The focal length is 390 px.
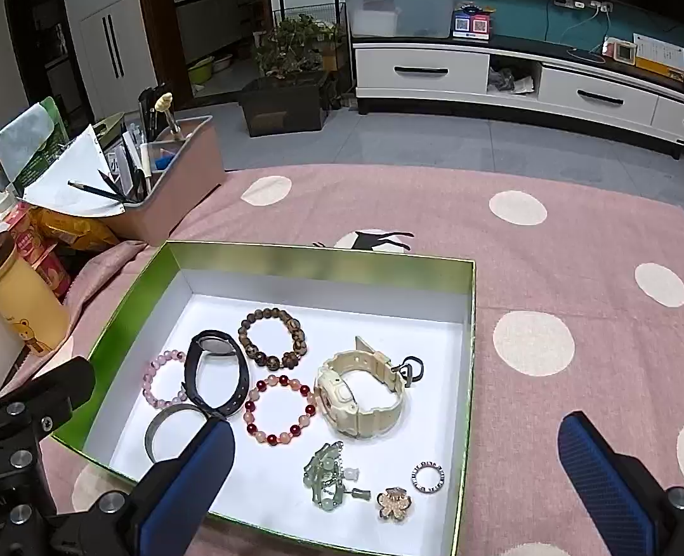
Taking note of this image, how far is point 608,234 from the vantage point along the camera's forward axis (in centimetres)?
38.7

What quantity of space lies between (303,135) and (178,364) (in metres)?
1.582

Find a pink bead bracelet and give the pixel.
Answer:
[163,379]

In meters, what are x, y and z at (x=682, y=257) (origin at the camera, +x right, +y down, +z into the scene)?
(0.415, -0.035, 0.346)

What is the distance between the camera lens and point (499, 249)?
38.8 centimetres

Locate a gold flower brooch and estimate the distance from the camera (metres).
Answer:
(395, 504), 0.213 metres

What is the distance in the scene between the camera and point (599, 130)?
1.495m

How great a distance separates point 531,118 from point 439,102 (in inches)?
17.57

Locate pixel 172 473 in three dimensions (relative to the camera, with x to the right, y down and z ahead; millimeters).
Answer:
(-42, 45, 79)

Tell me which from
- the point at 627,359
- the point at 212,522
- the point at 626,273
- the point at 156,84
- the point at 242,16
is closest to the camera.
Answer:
the point at 212,522

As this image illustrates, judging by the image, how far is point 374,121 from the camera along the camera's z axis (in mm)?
1752

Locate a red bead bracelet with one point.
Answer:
(280, 410)

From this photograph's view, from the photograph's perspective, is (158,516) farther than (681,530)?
Yes

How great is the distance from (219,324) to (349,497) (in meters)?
0.200

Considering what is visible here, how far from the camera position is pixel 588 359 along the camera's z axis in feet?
0.910

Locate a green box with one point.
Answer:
(464,376)

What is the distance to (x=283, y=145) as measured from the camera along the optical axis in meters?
1.686

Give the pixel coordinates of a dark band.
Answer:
(215, 372)

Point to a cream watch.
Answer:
[363,393]

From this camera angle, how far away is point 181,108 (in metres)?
2.481

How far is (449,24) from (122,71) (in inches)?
87.15

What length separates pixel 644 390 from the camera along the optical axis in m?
0.244

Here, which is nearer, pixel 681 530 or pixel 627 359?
pixel 681 530
